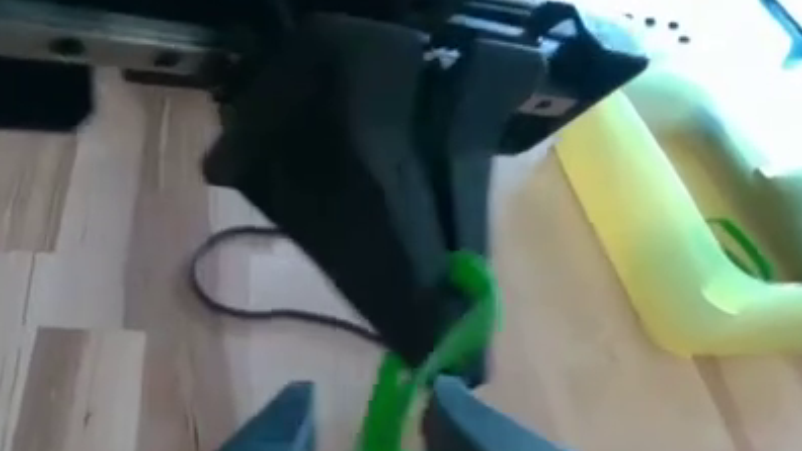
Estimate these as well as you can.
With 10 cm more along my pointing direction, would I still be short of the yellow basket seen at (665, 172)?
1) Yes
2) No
1)

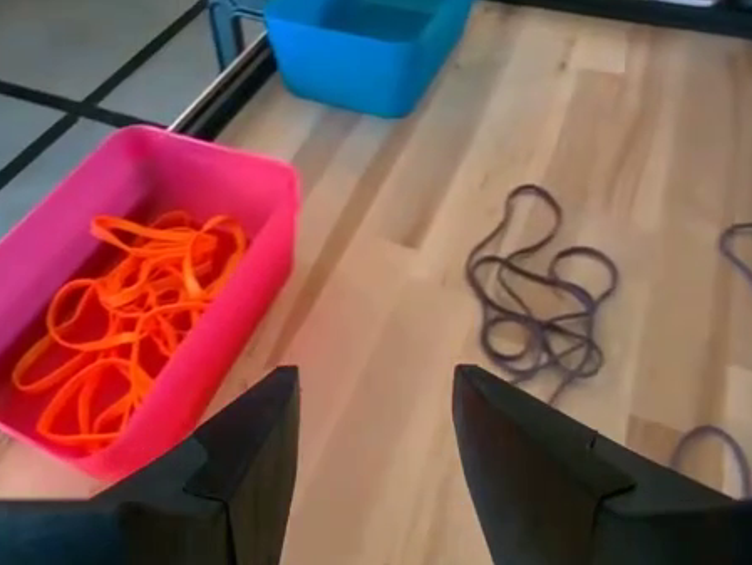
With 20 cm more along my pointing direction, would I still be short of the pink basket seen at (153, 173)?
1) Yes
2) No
1)

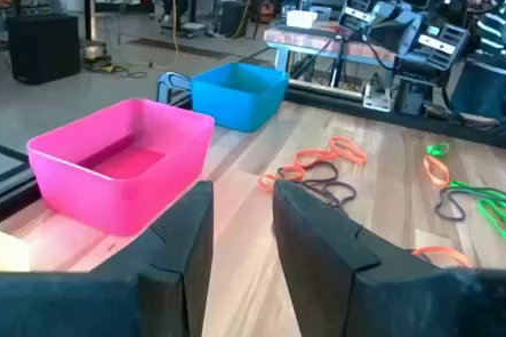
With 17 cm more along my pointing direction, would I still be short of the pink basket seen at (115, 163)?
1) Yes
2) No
1)

